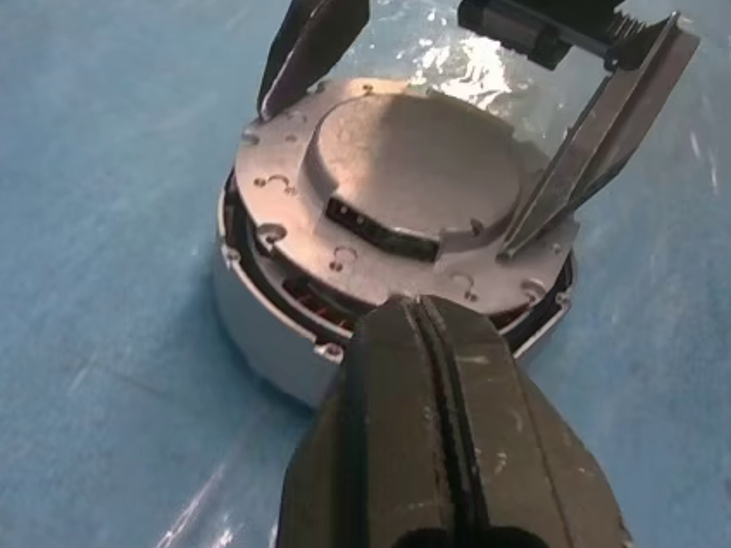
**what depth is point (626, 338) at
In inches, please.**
8.2 in

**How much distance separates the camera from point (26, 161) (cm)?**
20.7 cm

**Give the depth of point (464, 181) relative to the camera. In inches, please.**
6.6 in

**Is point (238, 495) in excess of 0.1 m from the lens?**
yes

